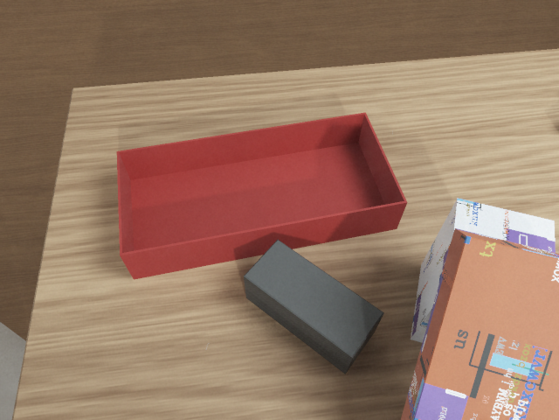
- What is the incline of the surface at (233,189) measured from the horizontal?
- 0 deg
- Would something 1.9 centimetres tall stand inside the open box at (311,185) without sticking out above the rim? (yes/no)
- Yes
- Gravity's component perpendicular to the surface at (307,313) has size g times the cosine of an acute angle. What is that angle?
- 0 deg
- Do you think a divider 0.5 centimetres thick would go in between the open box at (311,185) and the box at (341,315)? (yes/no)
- Yes
